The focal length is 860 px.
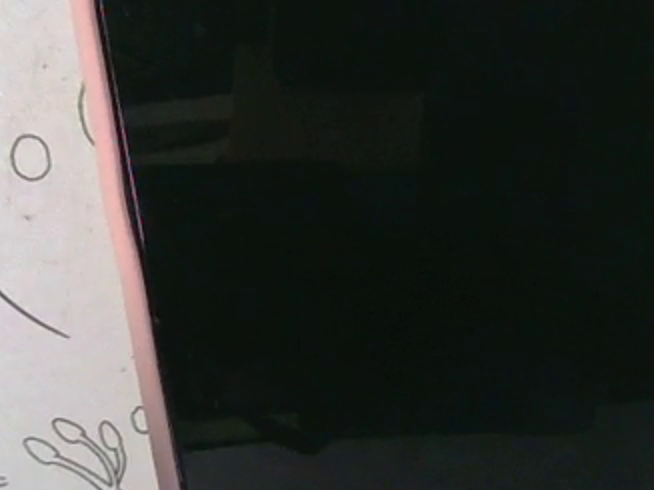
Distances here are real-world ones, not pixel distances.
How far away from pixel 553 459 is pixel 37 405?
0.077m

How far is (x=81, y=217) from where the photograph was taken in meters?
0.122

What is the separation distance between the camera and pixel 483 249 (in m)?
0.119

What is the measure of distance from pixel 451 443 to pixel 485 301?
23mm

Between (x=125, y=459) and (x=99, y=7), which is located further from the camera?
(x=125, y=459)

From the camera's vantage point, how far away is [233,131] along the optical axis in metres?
0.114

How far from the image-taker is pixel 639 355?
0.407 feet

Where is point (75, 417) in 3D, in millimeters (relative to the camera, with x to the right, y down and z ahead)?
(-38, 26, 130)

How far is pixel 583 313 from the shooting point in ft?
0.400

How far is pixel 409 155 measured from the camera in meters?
0.115

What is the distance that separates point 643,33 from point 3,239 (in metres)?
0.092

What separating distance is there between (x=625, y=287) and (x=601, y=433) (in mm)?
23

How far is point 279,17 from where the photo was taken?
0.109 meters

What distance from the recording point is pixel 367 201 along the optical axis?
0.384 ft

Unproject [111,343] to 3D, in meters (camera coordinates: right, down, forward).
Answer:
(-0.032, 0.014, 0.127)

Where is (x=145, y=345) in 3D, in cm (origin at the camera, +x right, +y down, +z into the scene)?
(-2.6, 1.4, 12.7)

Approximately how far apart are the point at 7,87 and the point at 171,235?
3.0cm

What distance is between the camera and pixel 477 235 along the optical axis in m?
0.118

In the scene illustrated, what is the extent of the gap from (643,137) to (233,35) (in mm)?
56

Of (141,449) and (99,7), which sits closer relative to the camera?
(99,7)
